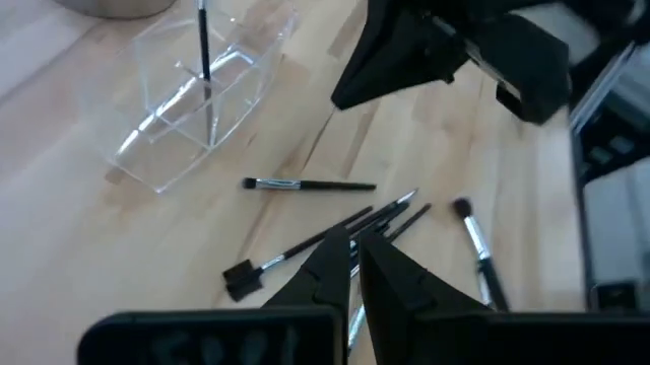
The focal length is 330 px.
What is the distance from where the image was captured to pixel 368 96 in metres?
0.228

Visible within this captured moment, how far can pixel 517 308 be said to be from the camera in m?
0.339

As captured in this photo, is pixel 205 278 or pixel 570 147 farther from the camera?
pixel 570 147

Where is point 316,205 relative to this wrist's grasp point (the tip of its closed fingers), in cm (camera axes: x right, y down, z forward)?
(-2.1, -0.1, 19.5)

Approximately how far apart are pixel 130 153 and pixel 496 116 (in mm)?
470

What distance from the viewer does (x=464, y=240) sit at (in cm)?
35.3

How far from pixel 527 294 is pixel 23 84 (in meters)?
0.504

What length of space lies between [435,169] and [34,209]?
1.199 ft

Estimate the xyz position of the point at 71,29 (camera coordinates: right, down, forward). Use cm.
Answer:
(-22.9, -13.9, 29.0)

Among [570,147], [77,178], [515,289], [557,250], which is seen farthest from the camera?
[570,147]

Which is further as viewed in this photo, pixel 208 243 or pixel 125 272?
pixel 208 243

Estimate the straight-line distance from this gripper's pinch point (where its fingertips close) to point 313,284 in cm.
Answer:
4.3

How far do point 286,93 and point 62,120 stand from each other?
0.197 m

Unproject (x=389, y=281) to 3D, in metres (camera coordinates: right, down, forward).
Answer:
(0.013, 0.021, 0.072)

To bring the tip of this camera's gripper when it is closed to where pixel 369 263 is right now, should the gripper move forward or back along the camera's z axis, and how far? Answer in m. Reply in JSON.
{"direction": "back", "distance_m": 0.021}

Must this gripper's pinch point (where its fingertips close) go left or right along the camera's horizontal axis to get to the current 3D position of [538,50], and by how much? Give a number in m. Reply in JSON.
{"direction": "right", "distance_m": 0.087}

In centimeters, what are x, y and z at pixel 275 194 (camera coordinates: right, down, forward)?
(-4.7, 0.8, 29.4)

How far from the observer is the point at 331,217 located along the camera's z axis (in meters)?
0.306

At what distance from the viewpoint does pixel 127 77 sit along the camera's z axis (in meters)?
0.291

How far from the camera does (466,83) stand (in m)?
0.493

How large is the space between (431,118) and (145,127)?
32.5cm

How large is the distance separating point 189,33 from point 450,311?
371mm

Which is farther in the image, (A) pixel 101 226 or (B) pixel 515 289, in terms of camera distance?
(B) pixel 515 289

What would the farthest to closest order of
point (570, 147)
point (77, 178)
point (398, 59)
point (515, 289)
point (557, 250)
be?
point (570, 147) → point (557, 250) → point (515, 289) → point (77, 178) → point (398, 59)

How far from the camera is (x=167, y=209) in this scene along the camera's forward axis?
254 millimetres

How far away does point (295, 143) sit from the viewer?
0.327 metres

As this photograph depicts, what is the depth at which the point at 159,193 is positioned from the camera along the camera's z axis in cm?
25.8
